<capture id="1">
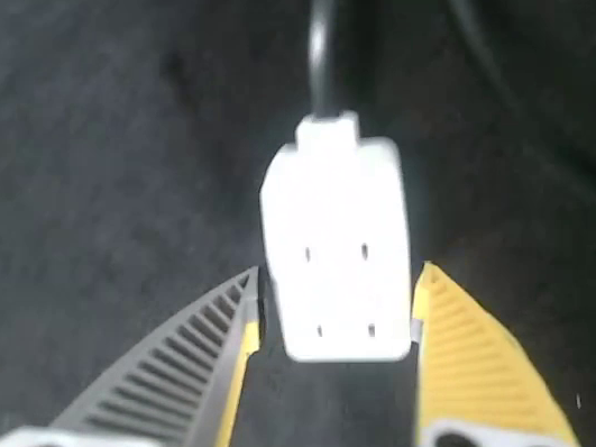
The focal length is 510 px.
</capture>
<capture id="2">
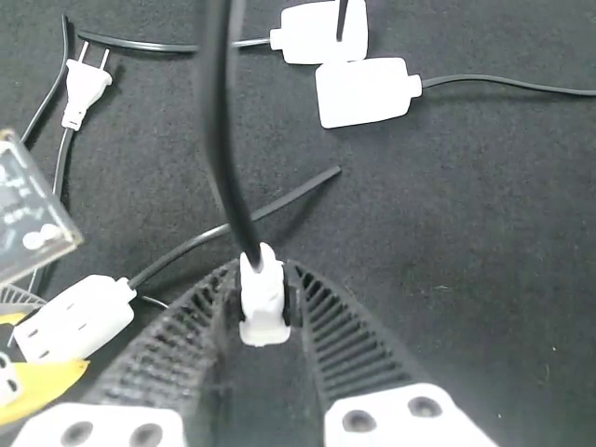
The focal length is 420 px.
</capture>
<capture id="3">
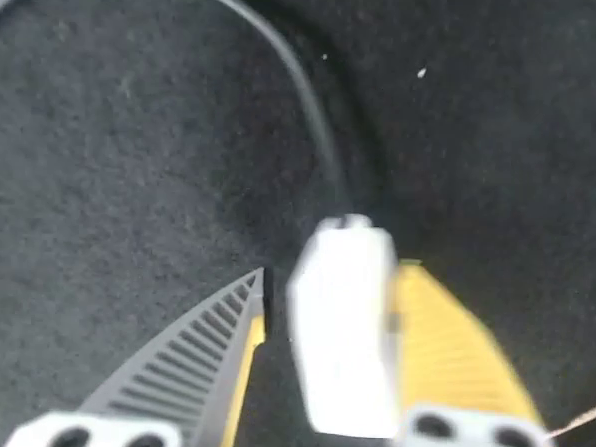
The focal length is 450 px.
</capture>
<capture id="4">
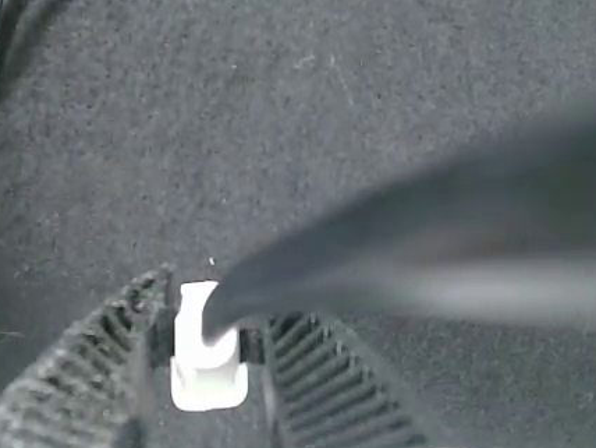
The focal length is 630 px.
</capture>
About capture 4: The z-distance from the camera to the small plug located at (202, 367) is 117 mm.
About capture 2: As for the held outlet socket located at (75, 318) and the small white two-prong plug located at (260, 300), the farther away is the held outlet socket.
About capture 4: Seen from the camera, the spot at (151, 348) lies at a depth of 110 mm.
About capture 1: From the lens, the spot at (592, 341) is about 147 mm away.
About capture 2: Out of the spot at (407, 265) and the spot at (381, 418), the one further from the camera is the spot at (407, 265).
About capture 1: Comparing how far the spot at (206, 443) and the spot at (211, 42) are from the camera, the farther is the spot at (211, 42).
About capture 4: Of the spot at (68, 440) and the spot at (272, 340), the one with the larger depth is the spot at (272, 340).
